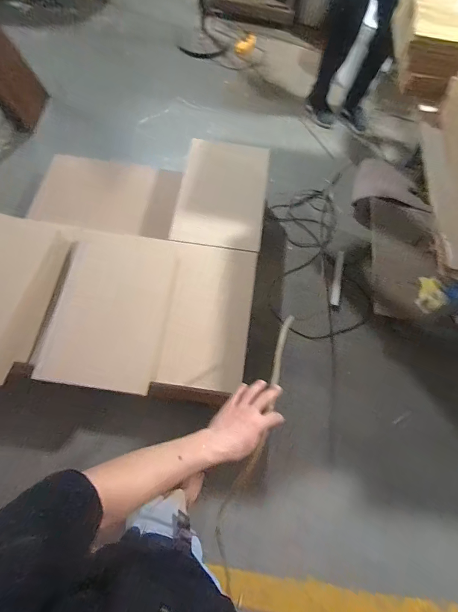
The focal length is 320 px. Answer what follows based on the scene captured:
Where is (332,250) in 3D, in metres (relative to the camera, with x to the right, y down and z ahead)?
(0.541, -0.289, 1.656)

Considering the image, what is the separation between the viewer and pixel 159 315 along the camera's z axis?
3.902 feet

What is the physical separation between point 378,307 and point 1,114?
216.7cm

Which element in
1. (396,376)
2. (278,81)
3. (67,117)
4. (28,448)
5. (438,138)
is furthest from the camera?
(278,81)

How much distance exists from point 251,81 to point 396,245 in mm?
1469

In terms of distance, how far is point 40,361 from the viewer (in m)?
1.088

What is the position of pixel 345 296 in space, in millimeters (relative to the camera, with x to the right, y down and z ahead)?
(586, -48, 1590)

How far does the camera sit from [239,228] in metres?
1.317

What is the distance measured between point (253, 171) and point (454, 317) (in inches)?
45.66

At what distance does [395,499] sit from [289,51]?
289.9 centimetres

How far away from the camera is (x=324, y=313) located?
5.241 feet

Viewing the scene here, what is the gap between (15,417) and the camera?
1098mm

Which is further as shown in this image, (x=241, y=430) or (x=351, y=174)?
(x=351, y=174)

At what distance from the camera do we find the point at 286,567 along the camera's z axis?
4.205 ft

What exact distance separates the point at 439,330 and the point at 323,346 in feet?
1.851

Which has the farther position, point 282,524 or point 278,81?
point 278,81

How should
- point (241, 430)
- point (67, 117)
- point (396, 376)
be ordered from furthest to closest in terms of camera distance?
point (67, 117) > point (396, 376) > point (241, 430)

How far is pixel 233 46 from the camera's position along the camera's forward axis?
224.5 cm

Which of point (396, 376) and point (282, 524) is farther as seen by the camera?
point (396, 376)

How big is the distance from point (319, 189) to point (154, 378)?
4.649 feet

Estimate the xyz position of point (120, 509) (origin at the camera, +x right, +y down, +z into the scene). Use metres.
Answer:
(-0.138, 0.258, 0.403)

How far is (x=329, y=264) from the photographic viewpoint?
1636 mm

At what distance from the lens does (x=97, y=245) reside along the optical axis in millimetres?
1153
